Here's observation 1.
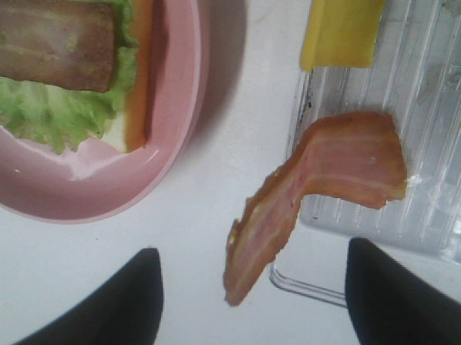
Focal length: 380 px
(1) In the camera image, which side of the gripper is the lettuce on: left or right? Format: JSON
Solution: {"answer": "left"}
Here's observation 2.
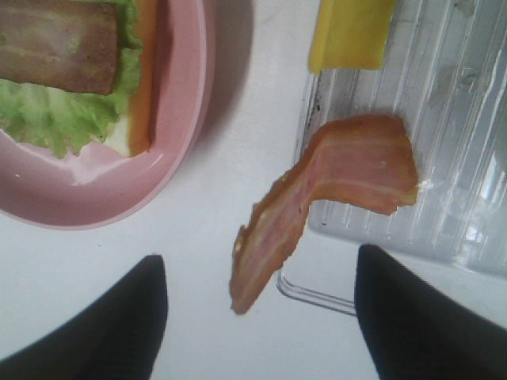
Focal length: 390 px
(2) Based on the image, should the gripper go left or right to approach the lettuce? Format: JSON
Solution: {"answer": "left"}
